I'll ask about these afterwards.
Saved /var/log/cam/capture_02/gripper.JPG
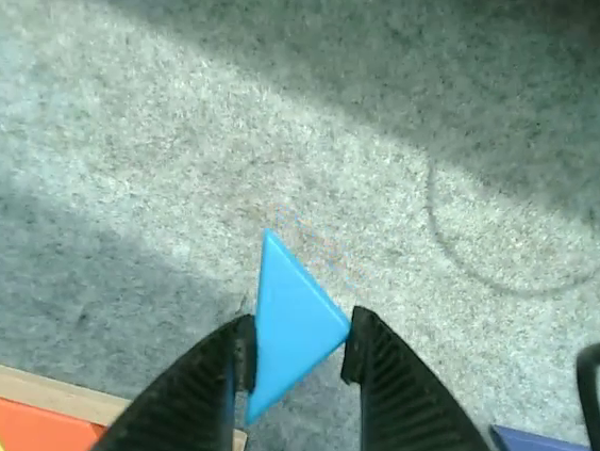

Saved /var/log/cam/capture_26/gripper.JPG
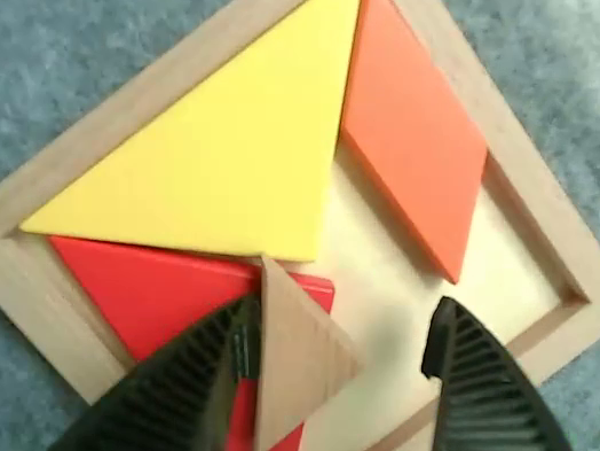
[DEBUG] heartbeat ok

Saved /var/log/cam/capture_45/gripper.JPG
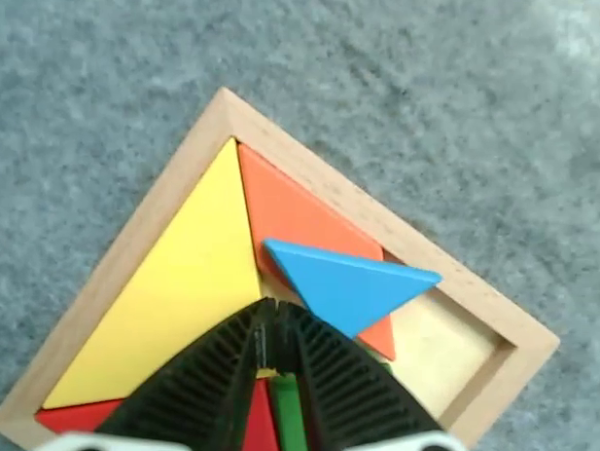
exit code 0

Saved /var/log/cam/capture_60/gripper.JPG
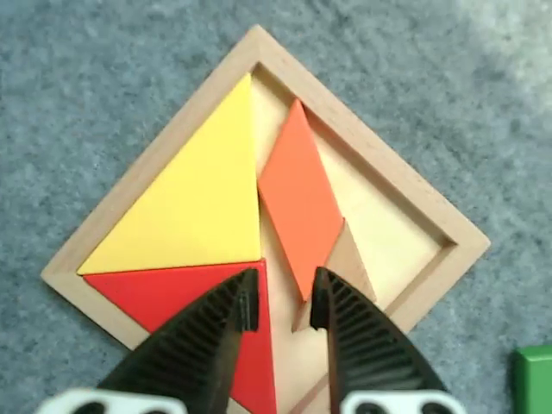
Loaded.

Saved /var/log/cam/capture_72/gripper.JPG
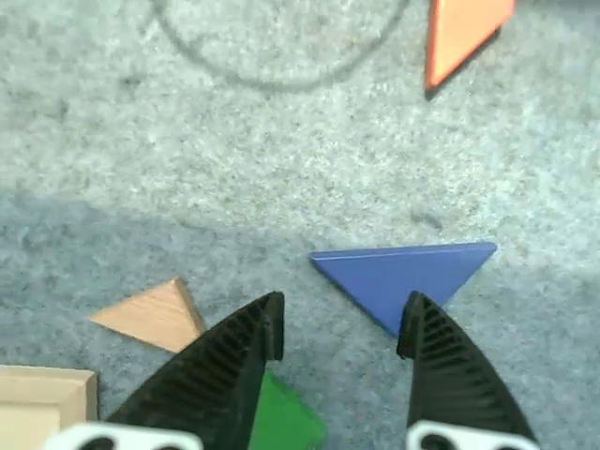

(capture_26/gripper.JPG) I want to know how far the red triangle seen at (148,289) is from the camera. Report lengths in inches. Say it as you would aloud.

five inches

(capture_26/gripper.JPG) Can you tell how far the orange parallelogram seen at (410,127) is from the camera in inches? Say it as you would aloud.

five inches

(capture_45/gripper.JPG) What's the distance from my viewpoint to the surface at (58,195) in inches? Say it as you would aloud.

five inches

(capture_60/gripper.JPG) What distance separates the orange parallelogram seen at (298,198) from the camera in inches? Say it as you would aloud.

six inches

